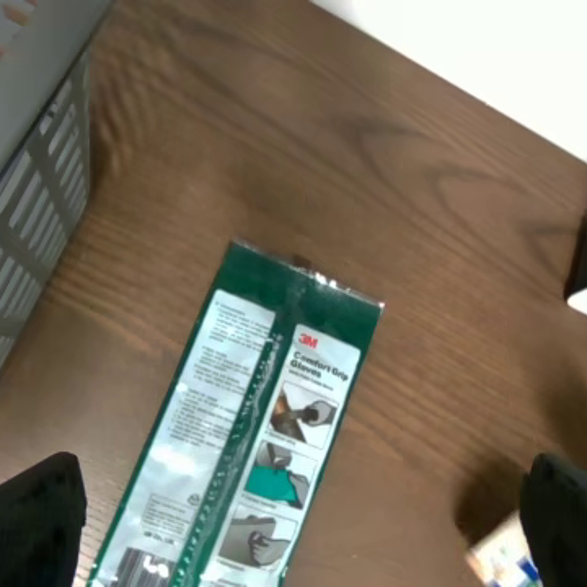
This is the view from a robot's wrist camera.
Determine the left-right offset of the green packet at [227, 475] from the fingertips. (Unit: centimetres)
=> left by 5.5 cm
How far ahead of the fingertips, along the gripper's axis, is the green packet? (Unit: centimetres)
=> 22.4 cm
